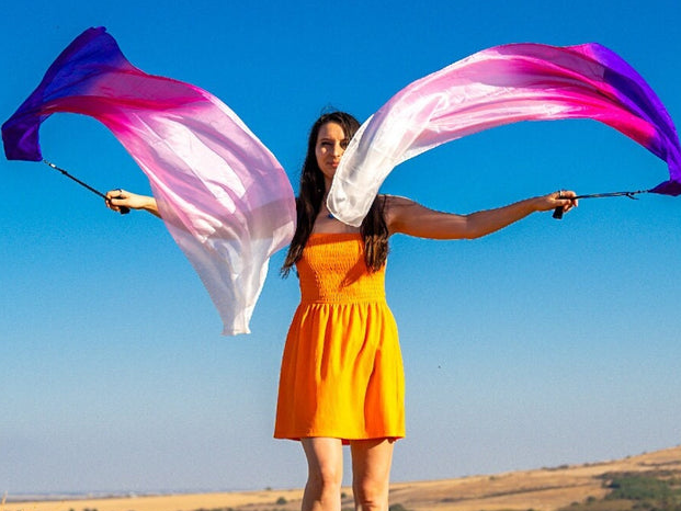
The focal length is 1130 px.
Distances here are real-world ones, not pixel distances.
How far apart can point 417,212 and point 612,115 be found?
4.35 feet

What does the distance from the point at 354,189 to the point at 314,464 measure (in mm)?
1418

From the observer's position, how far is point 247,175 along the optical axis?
657 centimetres

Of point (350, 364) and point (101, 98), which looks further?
point (101, 98)

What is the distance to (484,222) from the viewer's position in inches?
223

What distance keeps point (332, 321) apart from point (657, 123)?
2.11 m

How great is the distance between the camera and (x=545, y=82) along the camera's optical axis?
21.0ft

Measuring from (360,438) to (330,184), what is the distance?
4.43ft

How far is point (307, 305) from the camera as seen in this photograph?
6.00 meters

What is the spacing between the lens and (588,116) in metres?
6.37

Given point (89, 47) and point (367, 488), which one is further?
point (89, 47)

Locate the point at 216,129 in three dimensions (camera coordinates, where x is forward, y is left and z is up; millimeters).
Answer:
(6707, 728, 745)

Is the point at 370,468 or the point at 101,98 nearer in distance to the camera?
the point at 370,468

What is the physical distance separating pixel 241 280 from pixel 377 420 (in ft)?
4.28

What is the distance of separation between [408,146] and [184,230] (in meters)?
1.51

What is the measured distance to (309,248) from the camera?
6035 millimetres

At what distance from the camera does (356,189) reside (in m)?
5.83

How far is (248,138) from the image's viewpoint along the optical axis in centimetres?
661

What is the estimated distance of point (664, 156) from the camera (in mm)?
6091

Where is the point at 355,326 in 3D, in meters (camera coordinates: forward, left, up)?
(5.81, -0.08, -0.36)

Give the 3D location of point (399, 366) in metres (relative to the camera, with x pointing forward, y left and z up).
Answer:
(5.81, -0.31, -0.57)
